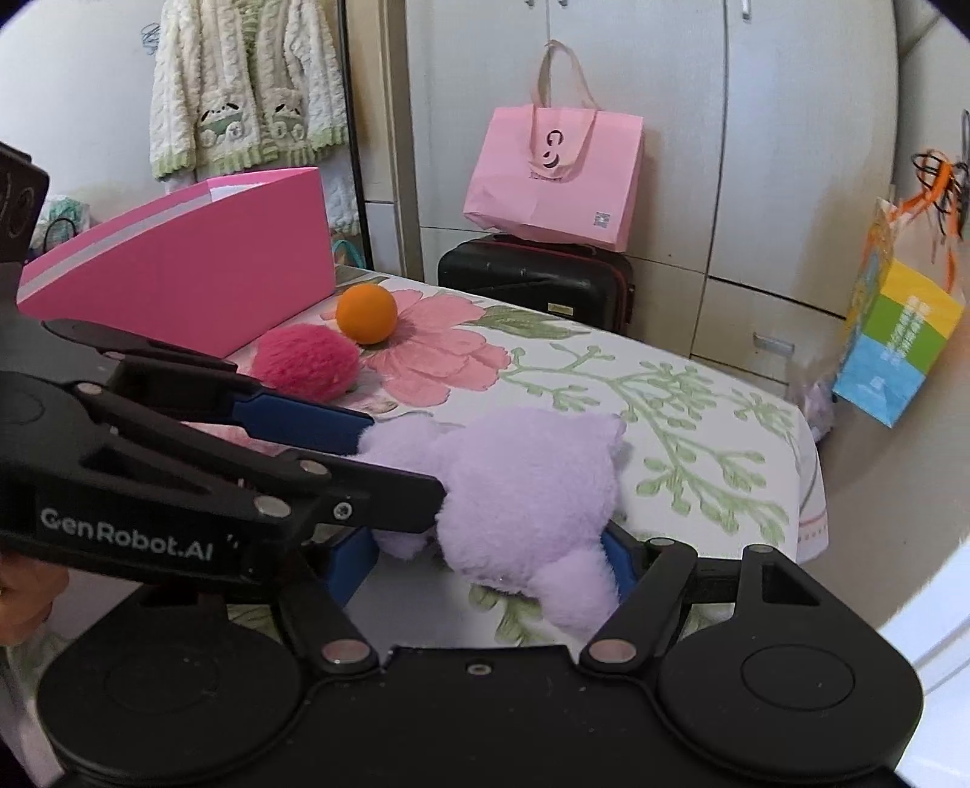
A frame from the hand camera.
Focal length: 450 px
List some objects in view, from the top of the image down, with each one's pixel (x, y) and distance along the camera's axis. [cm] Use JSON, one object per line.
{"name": "pink gift bag", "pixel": [541, 173], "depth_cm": 73.1}
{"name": "pink gift bag", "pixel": [210, 267], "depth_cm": 24.8}
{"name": "black suitcase", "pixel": [590, 286], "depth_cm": 72.6}
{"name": "orange ball", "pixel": [366, 313], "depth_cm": 26.9}
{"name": "pink fluffy ball", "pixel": [311, 362], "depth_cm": 21.8}

